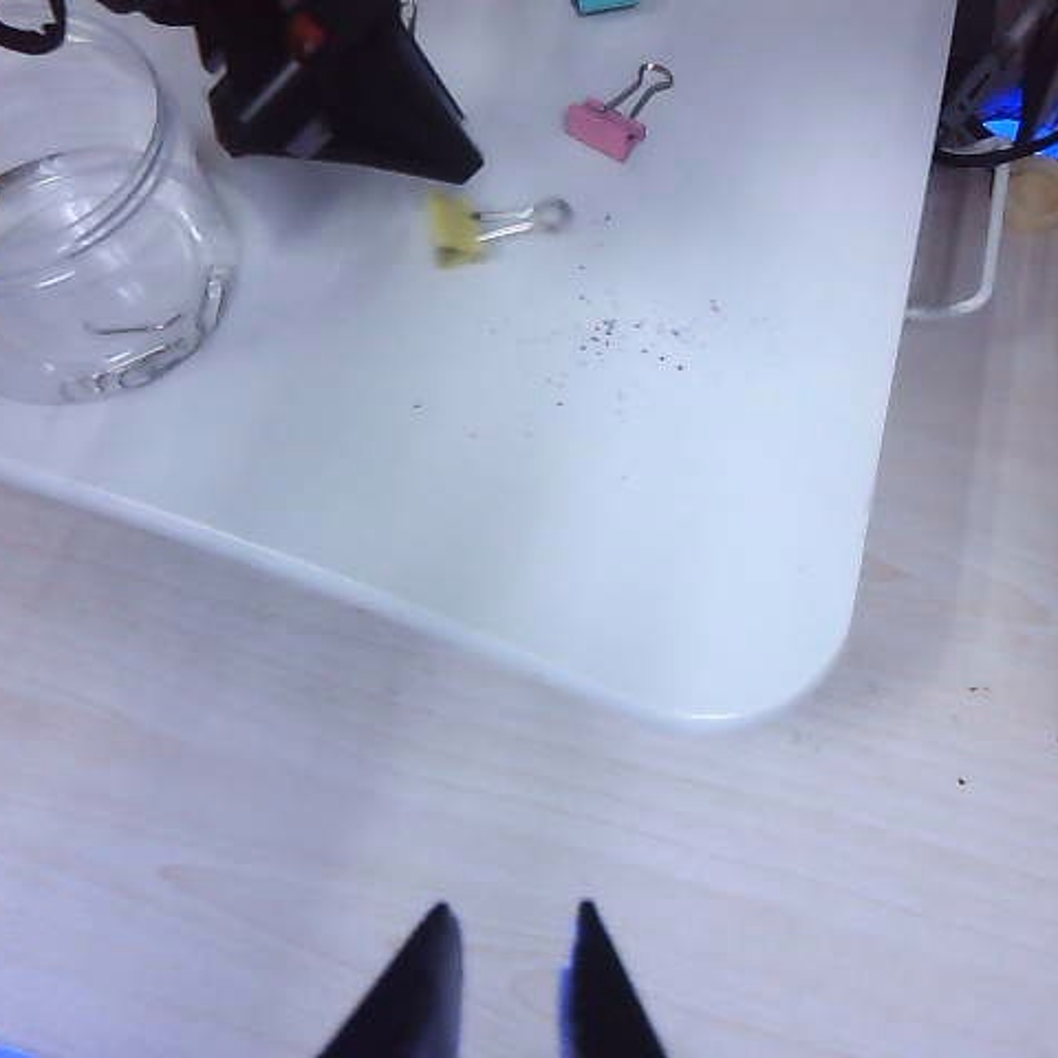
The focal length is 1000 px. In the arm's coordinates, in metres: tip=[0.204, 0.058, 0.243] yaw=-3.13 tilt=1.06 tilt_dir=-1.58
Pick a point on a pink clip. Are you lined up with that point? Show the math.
Pink clip: at (611, 128)
Spot straight below the gripper: (555, 1029)
Error right in the picture ≈ 0.006 m
Error up in the picture ≈ 0.289 m
Picture right, in the arm's axes = (cos(yaw), sin(yaw)) = (cos(-3.13), sin(-3.13)) = (-1.000, -0.012)
Picture up, in the arm's axes = (-sin(yaw), cos(yaw)) = (0.012, -1.000)
Move = error right · picture right + error up · picture up = 0.006 · (-1.000, -0.012) + 0.289 · (0.012, -1.000) = (-0.003, -0.289) m
Target = tip + move = (0.204, 0.058) + (-0.003, -0.289) = (0.201, -0.231) m
Length of the move = √((-0.003)² + (-0.289)²) = 0.289 m
Lined up (within 0.02 m)? 0.289 ≥ 0.02, so no
